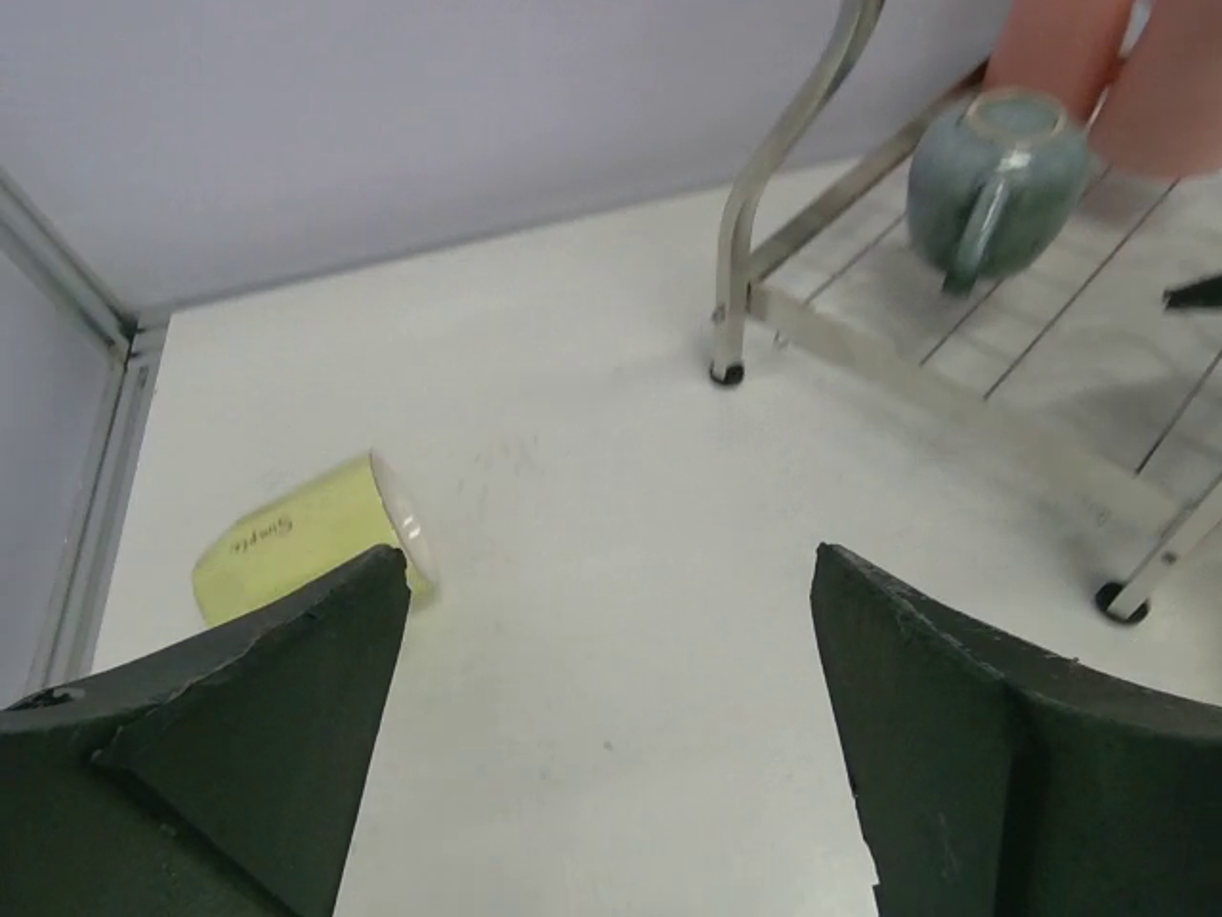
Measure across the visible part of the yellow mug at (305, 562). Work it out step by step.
Actual size ≈ 12.9 cm
Edges: (200, 610), (415, 514)
Apparent size = √((415 - 200)² + (610 - 514)²) = 235 px
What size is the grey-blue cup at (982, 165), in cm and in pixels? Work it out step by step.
Actual size ≈ 10.1 cm
Edges: (945, 111), (1041, 251)
Apparent size = √((1041 - 945)² + (251 - 111)²) = 170 px
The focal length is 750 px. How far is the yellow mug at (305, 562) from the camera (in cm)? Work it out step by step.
Depth = focal length × actual size / apparent size = 750 × 12.9 / 235 = 41.2 cm
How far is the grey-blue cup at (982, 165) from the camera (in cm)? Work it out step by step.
Depth = focal length × actual size / apparent size = 750 × 10.1 / 170 = 44.6 cm
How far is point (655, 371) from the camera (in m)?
0.522
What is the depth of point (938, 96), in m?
0.643
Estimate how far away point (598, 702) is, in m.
0.393
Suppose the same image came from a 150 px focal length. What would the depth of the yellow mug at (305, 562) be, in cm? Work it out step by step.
Depth = focal length × actual size / apparent size = 150 × 12.9 / 235 = 8.2 cm
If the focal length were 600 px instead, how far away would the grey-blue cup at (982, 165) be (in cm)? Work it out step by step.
Depth = focal length × actual size / apparent size = 600 × 10.1 / 170 = 35.6 cm
